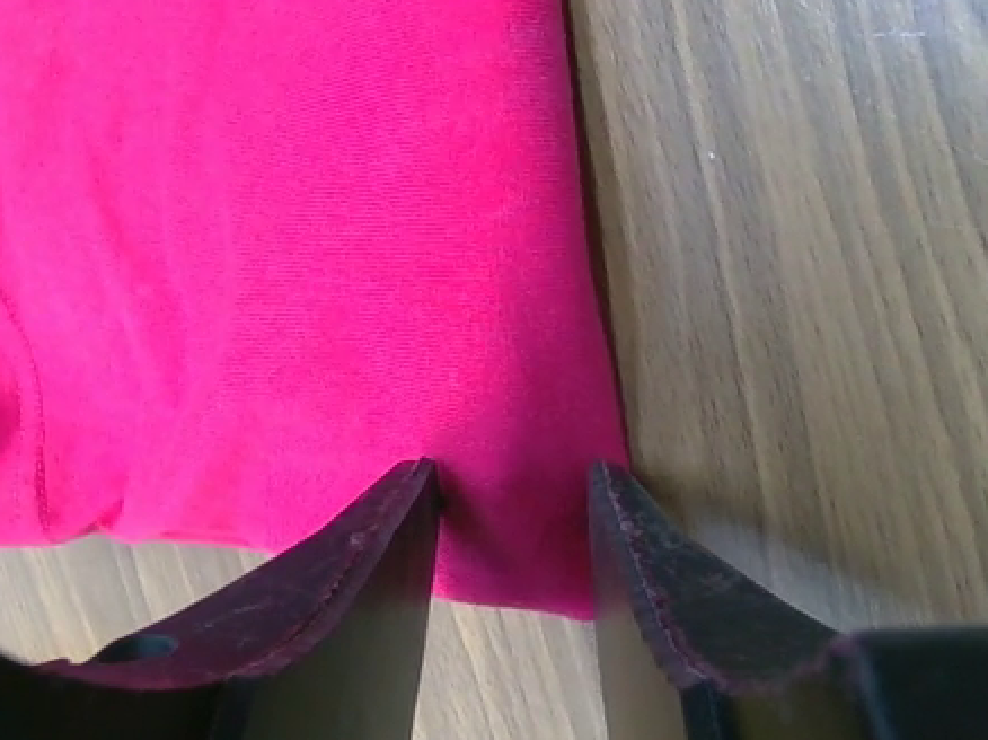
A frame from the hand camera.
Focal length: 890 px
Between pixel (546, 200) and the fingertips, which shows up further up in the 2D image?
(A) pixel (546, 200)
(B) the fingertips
(A) pixel (546, 200)
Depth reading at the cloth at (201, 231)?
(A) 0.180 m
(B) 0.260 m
(A) 0.180 m
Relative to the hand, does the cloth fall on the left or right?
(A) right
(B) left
(B) left
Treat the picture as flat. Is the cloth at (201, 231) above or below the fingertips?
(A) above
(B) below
(A) above
